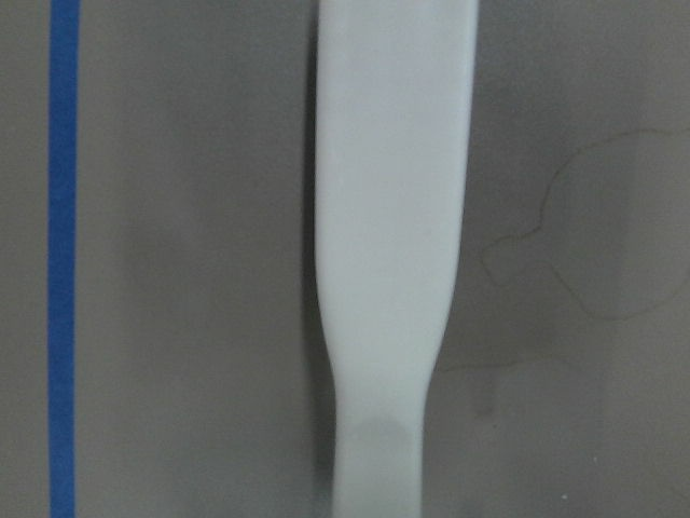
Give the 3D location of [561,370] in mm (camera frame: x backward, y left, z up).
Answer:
(-189, -82, -43)

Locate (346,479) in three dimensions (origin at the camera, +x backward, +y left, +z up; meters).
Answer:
(-0.158, 0.000, -0.071)

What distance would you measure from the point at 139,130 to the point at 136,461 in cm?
12.6

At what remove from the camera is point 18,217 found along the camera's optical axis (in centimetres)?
18.0

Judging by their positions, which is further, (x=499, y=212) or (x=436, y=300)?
(x=499, y=212)

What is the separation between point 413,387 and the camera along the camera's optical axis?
0.153 meters

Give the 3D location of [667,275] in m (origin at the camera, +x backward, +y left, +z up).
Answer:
(-0.184, -0.119, -0.007)

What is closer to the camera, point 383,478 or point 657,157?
point 383,478

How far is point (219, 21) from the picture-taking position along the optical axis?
0.170m

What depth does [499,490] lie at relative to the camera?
0.645 ft

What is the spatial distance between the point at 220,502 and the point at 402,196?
0.142 m

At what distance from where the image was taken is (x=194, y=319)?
0.186 m

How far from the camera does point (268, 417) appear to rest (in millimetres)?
192

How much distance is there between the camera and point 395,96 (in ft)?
0.458

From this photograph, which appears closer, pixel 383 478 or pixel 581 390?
pixel 383 478

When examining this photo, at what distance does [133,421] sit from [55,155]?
10.3cm

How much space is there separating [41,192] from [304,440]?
5.26 inches

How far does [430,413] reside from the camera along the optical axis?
0.192m

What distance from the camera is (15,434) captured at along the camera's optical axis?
0.193m

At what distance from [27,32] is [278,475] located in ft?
0.605

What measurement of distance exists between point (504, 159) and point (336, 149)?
0.224 feet
